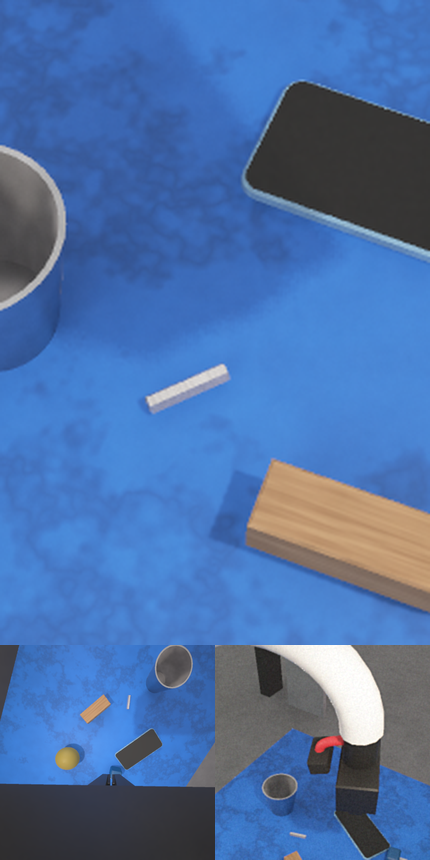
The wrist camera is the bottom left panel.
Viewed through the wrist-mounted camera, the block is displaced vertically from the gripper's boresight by 10.8cm up.
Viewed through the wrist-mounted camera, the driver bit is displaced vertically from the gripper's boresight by 13.3cm up.
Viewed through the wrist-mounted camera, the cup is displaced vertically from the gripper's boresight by 21.1cm up.
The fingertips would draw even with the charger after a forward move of 19.0cm.
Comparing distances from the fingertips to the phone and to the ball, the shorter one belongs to the ball.
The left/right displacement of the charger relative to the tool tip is 1.1cm to the right.
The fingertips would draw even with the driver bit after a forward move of 21.7cm.
